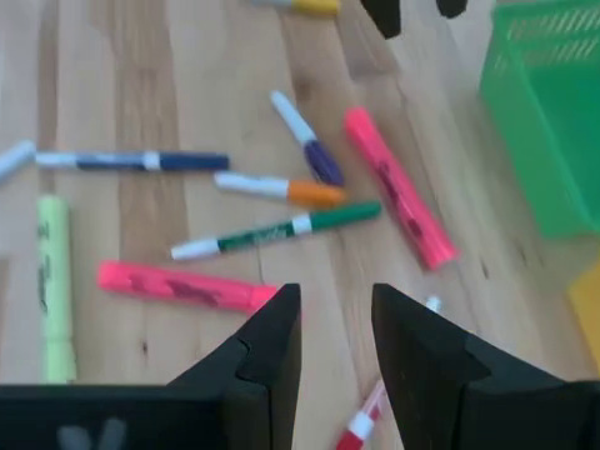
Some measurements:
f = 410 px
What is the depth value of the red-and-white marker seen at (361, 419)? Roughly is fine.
About 219 mm
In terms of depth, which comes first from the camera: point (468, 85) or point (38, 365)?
Point (38, 365)
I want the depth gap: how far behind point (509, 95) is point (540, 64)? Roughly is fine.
About 39 mm
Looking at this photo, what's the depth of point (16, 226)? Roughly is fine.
About 271 mm
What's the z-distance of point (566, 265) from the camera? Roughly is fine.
About 255 mm
